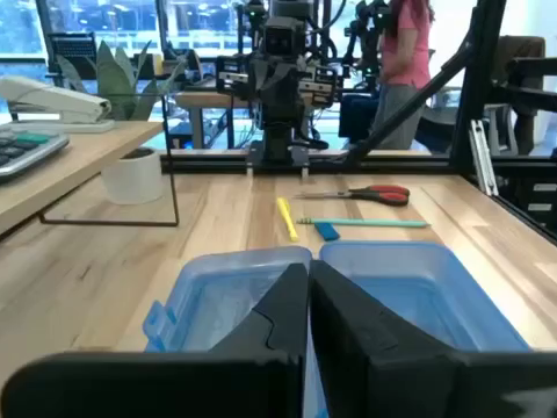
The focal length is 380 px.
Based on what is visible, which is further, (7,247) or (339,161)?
(339,161)

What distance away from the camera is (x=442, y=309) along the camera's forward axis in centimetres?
36.6

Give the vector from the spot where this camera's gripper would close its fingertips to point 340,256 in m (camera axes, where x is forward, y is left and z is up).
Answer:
(0.308, -0.060, -0.032)

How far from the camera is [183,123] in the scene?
268.2cm

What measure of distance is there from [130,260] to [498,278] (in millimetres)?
423

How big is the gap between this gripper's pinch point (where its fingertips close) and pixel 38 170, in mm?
277

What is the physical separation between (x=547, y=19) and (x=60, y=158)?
175.82 inches

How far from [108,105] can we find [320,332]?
0.418 metres

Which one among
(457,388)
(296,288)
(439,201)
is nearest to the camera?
(457,388)

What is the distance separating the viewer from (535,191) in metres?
0.749

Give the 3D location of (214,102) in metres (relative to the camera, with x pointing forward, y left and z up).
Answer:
(1.983, 0.341, 0.560)

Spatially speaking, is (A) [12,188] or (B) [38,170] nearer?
(A) [12,188]

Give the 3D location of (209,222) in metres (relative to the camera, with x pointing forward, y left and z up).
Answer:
(0.544, 0.100, -0.020)

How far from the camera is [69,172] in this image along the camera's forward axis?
0.294 m

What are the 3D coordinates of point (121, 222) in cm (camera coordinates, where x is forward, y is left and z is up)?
(53.9, 22.8, -1.9)

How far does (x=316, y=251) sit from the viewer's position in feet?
1.543

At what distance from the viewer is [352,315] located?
0.072 metres

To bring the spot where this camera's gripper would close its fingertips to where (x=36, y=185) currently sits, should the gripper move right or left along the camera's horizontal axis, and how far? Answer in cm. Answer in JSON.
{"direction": "left", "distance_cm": 18.3}

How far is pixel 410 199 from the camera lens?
0.629 metres

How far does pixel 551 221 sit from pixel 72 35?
13.785 feet

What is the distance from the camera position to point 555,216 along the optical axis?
76.6 centimetres

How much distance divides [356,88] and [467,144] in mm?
1983

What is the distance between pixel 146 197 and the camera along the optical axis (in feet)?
1.984

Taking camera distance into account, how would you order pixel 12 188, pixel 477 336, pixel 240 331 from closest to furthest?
pixel 240 331 < pixel 12 188 < pixel 477 336

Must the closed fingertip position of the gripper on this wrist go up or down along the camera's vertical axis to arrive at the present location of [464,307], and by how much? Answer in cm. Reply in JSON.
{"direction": "down", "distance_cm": 7.3}

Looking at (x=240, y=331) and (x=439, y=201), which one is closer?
(x=240, y=331)

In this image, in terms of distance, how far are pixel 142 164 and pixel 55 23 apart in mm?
4026
